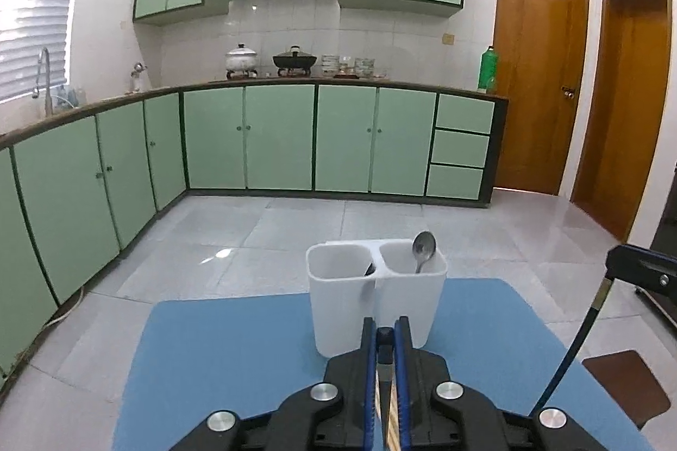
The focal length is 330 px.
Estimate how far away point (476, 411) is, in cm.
6.5
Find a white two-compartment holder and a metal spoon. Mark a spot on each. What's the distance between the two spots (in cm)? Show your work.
White two-compartment holder: pixel (379, 299), depth ~ 34.9 cm
Metal spoon: pixel (422, 249), depth ~ 39.1 cm
Offset across the image ~ 7.2 cm
Depth offset = 39.1 - 34.9 = 4.2 cm
Total distance = sqrt(offset across the image**2 + depth offset**2) = sqrt(7.2**2 + 4.2**2) = 8.3 cm
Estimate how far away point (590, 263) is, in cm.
169.1
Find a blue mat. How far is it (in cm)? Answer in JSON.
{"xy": [231, 359], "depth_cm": 35.2}
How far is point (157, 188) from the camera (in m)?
1.633
